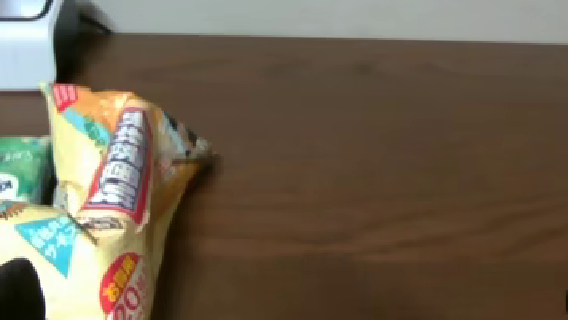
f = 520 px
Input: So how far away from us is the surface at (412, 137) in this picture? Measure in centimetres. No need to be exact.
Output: ~43 centimetres
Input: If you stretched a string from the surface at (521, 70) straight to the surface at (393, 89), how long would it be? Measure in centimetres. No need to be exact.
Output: ~15 centimetres
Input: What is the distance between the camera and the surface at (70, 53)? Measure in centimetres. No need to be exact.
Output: ~53 centimetres
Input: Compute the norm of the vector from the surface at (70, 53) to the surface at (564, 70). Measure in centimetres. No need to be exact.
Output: ~52 centimetres
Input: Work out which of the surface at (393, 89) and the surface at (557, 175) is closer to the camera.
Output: the surface at (557, 175)
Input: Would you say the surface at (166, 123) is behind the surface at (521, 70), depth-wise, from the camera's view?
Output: no
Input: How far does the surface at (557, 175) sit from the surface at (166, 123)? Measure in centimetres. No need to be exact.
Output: ~29 centimetres
